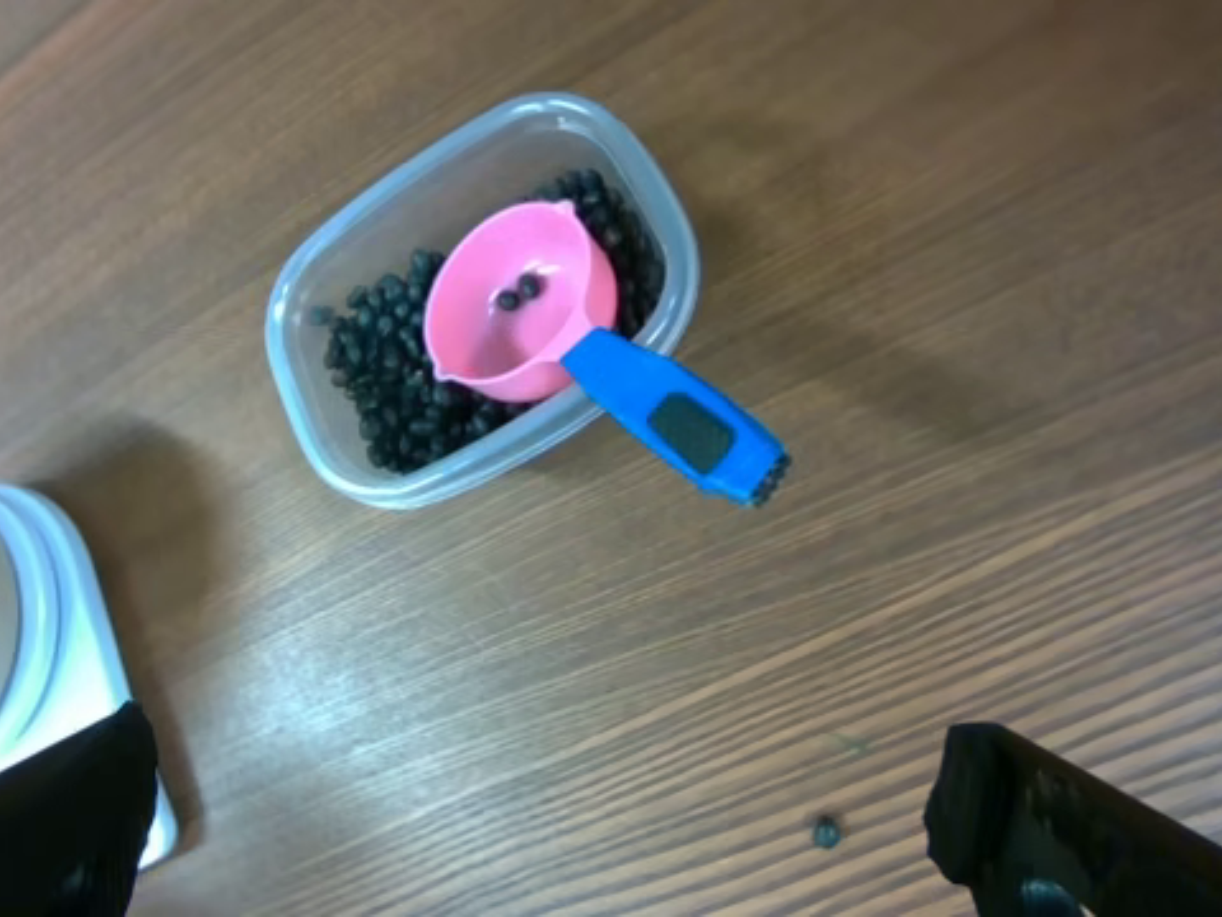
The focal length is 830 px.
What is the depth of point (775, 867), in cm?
30.2
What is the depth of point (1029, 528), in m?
0.291
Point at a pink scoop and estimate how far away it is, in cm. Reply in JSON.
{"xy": [500, 347], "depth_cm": 33.0}
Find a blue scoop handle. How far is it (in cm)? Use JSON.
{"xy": [675, 411], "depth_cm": 24.4}
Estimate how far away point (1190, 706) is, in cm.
26.8
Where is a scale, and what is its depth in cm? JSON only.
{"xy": [70, 686], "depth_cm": 39.2}
